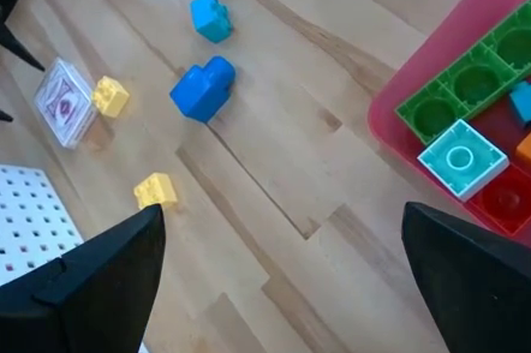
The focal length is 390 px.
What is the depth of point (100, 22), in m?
0.48
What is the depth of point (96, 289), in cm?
6.8
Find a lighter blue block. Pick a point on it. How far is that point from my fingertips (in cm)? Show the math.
Where the fingertips would meet: at (292, 226), depth ≈ 10.9 cm
Lighter blue block: at (461, 157), depth ≈ 21.3 cm
Forward = object depth − fingertip depth = 21.3 − 10.9 = 10.4 cm
Right of the fingertips ≈ 10.3 cm
Down from the fingertips ≈ -2.0 cm
Straight-line distance = √(forward² + right² + down²) = √(10.4² + 10.3² + (-2.0)²) = 14.8 cm
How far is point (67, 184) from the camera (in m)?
0.47
